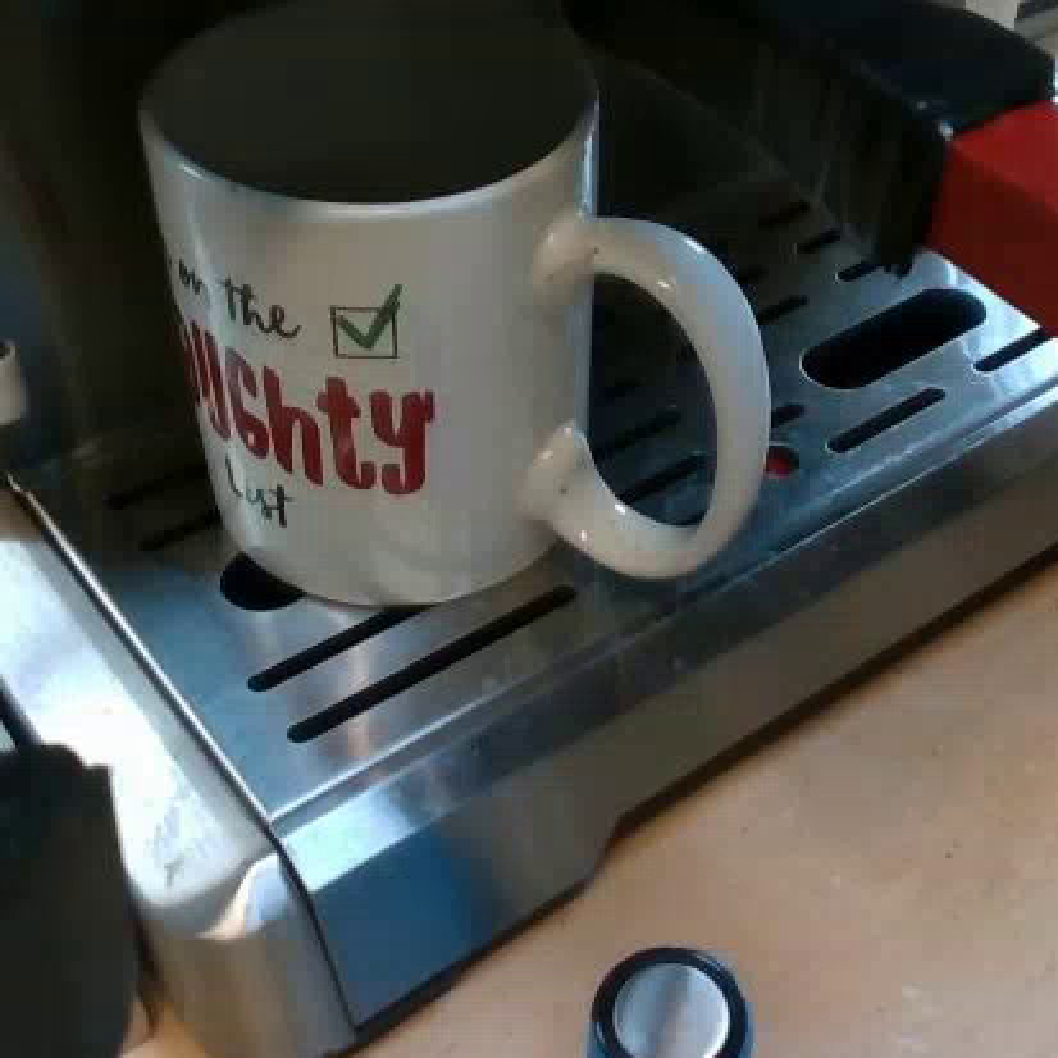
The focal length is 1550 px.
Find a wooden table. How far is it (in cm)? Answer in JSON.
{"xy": [984, 751], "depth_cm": 36.3}
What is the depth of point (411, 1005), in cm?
31.3
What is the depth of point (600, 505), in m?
0.31
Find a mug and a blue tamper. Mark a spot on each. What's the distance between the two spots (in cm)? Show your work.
Mug: at (382, 341), depth ~ 26.8 cm
Blue tamper: at (669, 1020), depth ~ 23.7 cm
Gap across the image ~ 11.7 cm
Depth gap = 26.8 - 23.7 = 3.1 cm
Total distance = sqrt(gap across the image**2 + depth gap**2) = sqrt(11.7**2 + 3.1**2) = 12.1 cm
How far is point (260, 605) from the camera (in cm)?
32.0
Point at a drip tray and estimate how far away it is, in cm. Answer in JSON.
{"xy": [523, 739], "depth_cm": 29.5}
